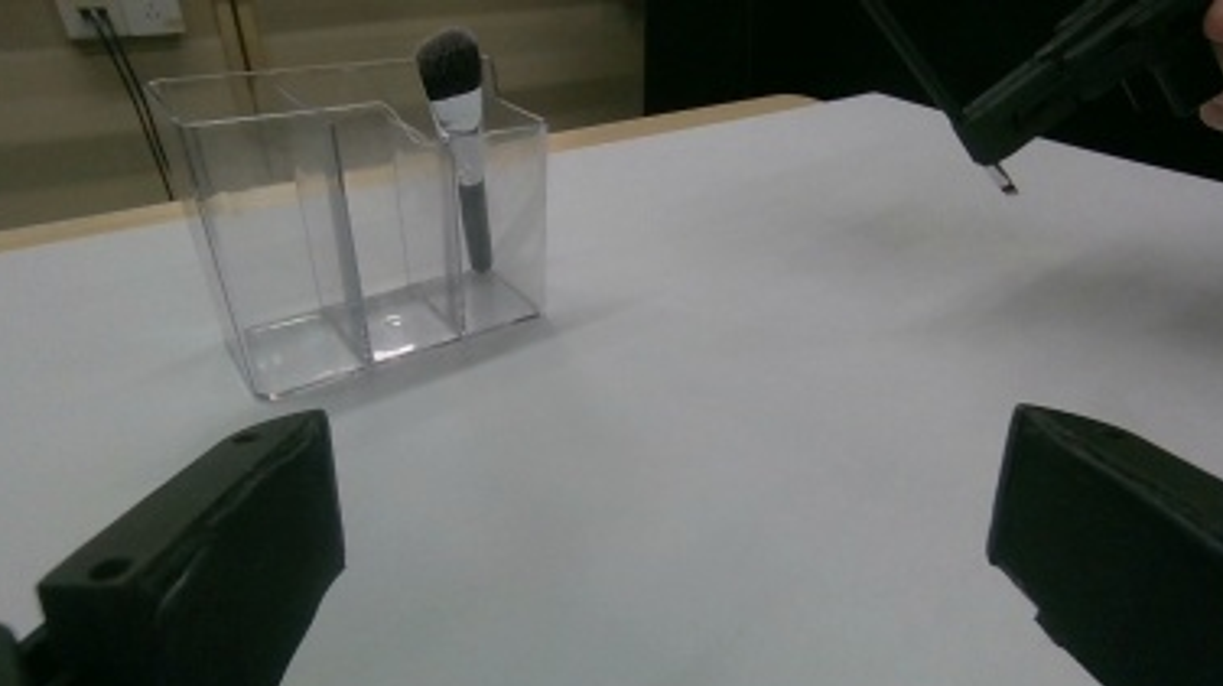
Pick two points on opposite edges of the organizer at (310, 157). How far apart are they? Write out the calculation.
Real size ~ 12.8 cm
Edges: (199, 244), (545, 143)
Apparent size = sqrt((545 - 199)**2 + (244 - 143)**2) = 360 px
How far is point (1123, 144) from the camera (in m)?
0.93
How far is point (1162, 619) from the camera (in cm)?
6.7
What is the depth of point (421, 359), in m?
0.29
